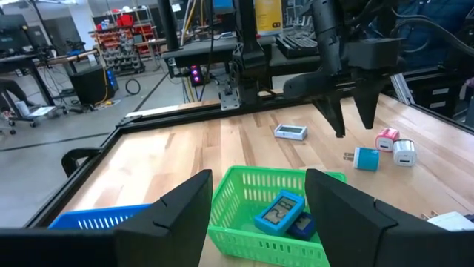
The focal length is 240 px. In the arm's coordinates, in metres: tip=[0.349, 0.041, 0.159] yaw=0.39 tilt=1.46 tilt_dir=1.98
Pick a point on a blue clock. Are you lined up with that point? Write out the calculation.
Blue clock: at (274, 221)
Spot straight below the gripper: below the picture
Offset right in the picture: about 0.008 m
Offset up in the picture: about 0.111 m
Picture right, in the arm's axes = (cos(yaw), sin(yaw)) = (cos(0.39), sin(0.39)) = (0.925, 0.380)
Picture up, in the arm's axes = (-sin(yaw), cos(yaw)) = (-0.380, 0.925)
Move = offset right * picture right + offset up * picture up = 0.008 * (0.925, 0.380) + 0.111 * (-0.380, 0.925) = (-0.035, 0.106) m
Target = tip + move = (0.349, 0.041) + (-0.035, 0.106) = (0.314, 0.147) m
Length of the move = sqrt((-0.035)^2 + 0.106^2) = 0.112 m
Lined up (within 0.02 m)? 0.112 >= 0.02, so no
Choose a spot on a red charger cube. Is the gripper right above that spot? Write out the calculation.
Red charger cube: at (389, 136)
Spot straight below the gripper: below the picture
Offset right in the picture: about 0.224 m
Offset up in the picture: about 0.273 m
Picture right, in the arm's axes = (cos(yaw), sin(yaw)) = (cos(0.39), sin(0.39)) = (0.925, 0.380)
Picture up, in the arm's axes = (-sin(yaw), cos(yaw)) = (-0.380, 0.925)
Move = offset right * picture right + offset up * picture up = 0.224 * (0.925, 0.380) + 0.273 * (-0.380, 0.925) = (0.103, 0.338) m
Target = tip + move = (0.349, 0.041) + (0.103, 0.338) = (0.452, 0.379) m
Length of the move = sqrt(0.103^2 + 0.338^2) = 0.353 m
Lined up (within 0.02 m)? 0.353 >= 0.02, so no
